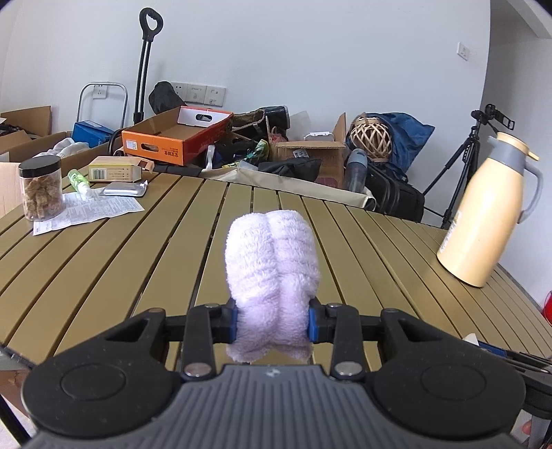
ok so the silver foil pack seen at (x=124, y=189) and the woven ball seen at (x=371, y=140), which one is further away from the camera in this shot
The woven ball.
Does the tripod seen at (x=466, y=155) sit beyond the 500 millimetres mark from the camera?
Yes.
Which object lies further away from the lens, the cream thermos jug seen at (x=486, y=214) or the trolley handle seen at (x=145, y=62)?
The trolley handle.
Distance, the small green bottle seen at (x=78, y=180) to the printed paper sheet seen at (x=93, y=211) in mm? Roughly is fine. Don't use digits.
One hundred fifteen millimetres.
Estimate the camera's range to the yellow carton seen at (x=114, y=169). Give it in mm. Roughly is fine. Don't use digits.
Four hundred seventy-one millimetres.
Any idea how far the slatted olive table seen at (x=138, y=263) is from the tripod seen at (x=466, y=155) in mm? Roughly is fine. Don't use digits.
One thousand three hundred twenty-five millimetres.
Point (x=111, y=288) or the small green bottle seen at (x=78, y=180), farther from camera?
The small green bottle seen at (x=78, y=180).
